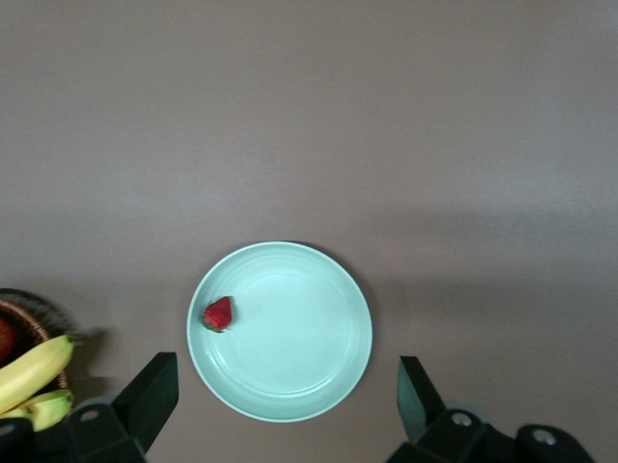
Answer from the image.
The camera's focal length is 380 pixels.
Operator: Any idea how wide the strawberry seen at <217, 313> is?
Robot: 2.9 cm
Operator: Width of the plate please.
Robot: 19.8 cm
Operator: Let me know the depth of the brown wicker basket.
Robot: 41.8 cm
